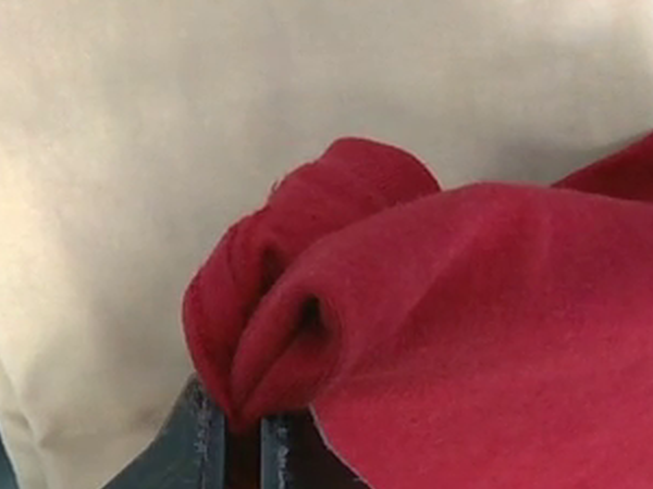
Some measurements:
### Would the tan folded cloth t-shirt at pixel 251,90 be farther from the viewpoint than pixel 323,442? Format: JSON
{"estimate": true}

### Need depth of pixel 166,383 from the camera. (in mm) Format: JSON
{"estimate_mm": 252}

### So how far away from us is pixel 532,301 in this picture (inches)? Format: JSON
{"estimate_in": 6.5}

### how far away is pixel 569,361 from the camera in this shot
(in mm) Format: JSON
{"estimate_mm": 176}

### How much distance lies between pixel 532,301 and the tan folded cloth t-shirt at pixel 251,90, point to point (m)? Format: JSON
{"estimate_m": 0.111}

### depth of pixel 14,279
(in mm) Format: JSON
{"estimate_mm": 231}

